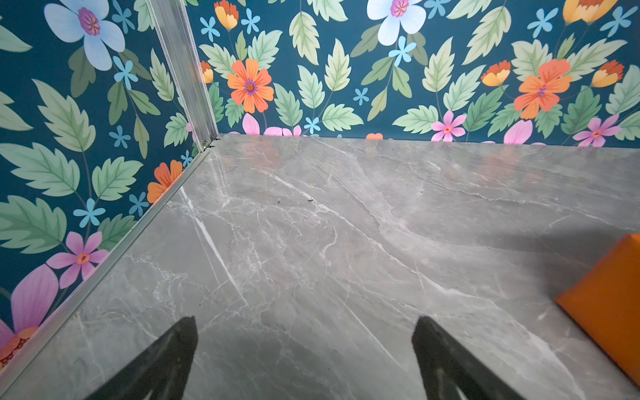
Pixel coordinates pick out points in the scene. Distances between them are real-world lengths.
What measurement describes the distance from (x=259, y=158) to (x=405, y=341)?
305mm

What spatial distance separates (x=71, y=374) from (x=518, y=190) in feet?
1.61

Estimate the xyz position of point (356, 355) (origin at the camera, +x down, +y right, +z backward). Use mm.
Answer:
(106, 37, -165)

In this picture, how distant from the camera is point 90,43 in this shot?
0.885ft

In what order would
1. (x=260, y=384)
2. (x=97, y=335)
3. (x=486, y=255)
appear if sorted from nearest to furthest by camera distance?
(x=260, y=384) → (x=97, y=335) → (x=486, y=255)

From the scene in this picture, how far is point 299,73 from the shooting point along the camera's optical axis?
40.1cm

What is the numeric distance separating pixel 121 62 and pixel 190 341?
389 millimetres

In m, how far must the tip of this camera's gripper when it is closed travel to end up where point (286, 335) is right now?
0.10

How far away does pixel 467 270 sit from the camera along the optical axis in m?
0.21

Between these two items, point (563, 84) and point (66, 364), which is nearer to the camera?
point (66, 364)

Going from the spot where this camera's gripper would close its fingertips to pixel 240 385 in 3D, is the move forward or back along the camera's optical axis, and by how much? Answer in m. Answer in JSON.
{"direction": "forward", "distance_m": 0.060}

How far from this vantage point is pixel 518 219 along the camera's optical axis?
25.9 cm

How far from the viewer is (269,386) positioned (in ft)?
0.50

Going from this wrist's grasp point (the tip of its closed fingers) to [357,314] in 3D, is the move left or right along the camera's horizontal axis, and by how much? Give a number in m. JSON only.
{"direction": "right", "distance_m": 0.043}

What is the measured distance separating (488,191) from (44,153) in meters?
0.52

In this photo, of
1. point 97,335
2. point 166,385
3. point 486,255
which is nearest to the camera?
point 166,385

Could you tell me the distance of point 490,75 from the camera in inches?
14.43

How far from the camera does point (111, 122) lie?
0.988ft

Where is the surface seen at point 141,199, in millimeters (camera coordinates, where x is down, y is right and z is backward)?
(-3, -260, -350)

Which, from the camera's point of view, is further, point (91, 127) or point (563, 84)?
point (563, 84)

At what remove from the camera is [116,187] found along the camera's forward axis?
0.31 meters

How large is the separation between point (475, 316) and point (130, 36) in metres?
0.52

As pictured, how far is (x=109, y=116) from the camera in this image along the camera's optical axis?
0.30 meters

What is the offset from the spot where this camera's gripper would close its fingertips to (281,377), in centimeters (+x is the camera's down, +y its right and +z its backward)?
(6.4, -1.7, -6.3)

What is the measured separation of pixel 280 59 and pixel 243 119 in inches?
5.31

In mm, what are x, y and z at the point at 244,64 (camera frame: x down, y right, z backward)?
(-233, -114, -405)

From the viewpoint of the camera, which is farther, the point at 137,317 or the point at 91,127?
the point at 91,127
